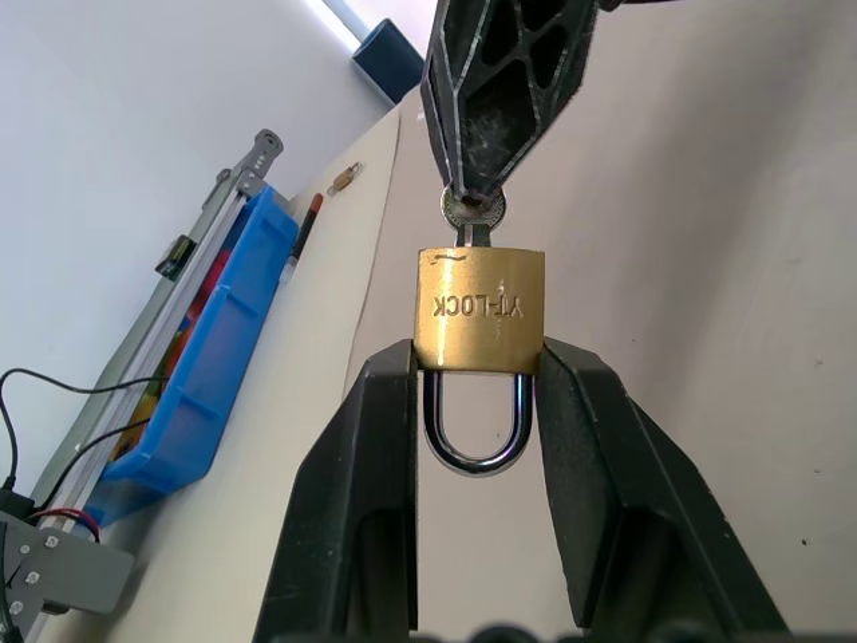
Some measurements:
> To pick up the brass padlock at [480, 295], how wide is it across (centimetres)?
2.4
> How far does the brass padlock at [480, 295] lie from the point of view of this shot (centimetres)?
9.9
